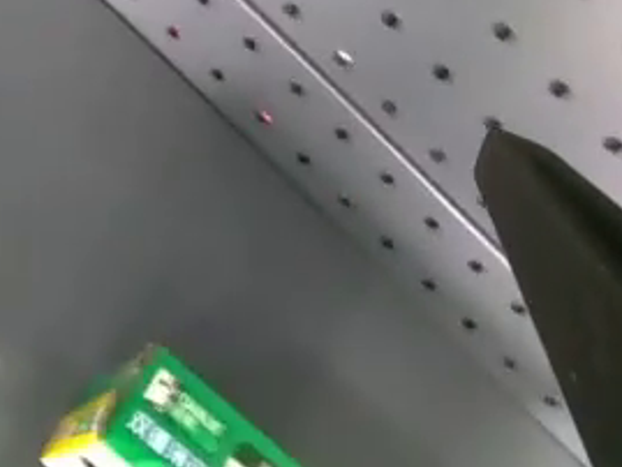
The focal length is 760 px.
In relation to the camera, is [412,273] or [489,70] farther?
[412,273]

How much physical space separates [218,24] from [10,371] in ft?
0.498

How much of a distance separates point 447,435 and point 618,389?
0.885 ft

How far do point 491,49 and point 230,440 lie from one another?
0.492 ft

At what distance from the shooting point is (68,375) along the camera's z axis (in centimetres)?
25.4

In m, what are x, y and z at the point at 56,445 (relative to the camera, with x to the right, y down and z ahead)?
(-0.078, 0.066, 0.231)

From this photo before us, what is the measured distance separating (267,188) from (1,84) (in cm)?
12.3

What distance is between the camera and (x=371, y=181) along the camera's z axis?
0.322 m

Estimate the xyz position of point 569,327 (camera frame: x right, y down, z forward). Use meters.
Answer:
(0.032, 0.012, 0.109)

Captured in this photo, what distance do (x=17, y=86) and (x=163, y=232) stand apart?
8.2cm

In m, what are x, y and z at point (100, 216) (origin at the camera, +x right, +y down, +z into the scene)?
(-0.080, -0.006, 0.285)

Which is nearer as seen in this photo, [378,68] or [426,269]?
[378,68]

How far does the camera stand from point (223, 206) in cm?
32.2

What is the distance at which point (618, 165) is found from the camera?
0.278 m

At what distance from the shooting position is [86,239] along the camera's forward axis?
277 millimetres

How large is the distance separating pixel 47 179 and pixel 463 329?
0.197 m

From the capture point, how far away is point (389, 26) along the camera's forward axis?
268mm

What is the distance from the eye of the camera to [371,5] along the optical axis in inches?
10.41

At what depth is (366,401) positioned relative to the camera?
1.103 feet

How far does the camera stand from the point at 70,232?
0.898 ft

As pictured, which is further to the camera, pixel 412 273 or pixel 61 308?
pixel 412 273
